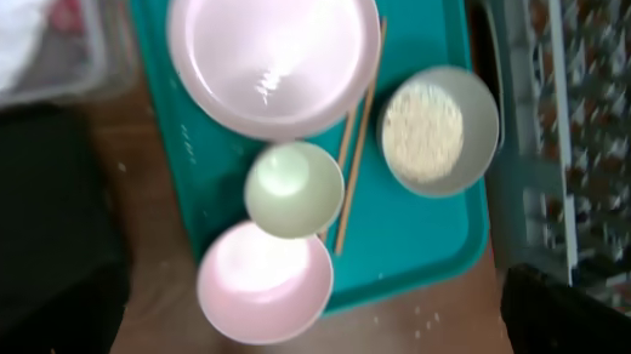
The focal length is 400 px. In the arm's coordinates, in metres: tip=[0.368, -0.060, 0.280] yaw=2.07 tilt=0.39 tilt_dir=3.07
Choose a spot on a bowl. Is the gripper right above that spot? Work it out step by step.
Bowl: at (263, 272)
Where the gripper would land: (250, 136)
Gap right in the image ≈ 0.012 m
Gap up in the image ≈ -0.135 m
Image right, in the arm's axes = (cos(yaw), sin(yaw)) = (cos(2.07), sin(2.07)) = (-0.479, 0.878)
Image up, in the arm's axes = (-sin(yaw), cos(yaw)) = (-0.878, -0.479)
Move = gap right × image right + gap up × image up = 0.012 × (-0.479, 0.878) + (-0.135) × (-0.878, -0.479) = (0.113, 0.075) m
Goal = tip + move = (0.368, -0.060) + (0.113, 0.075) = (0.481, 0.015) m
Distance to move = √(0.113² + 0.075²) = 0.136 m
Lined up (within 0.02 m)? 0.136 ≥ 0.02, so no
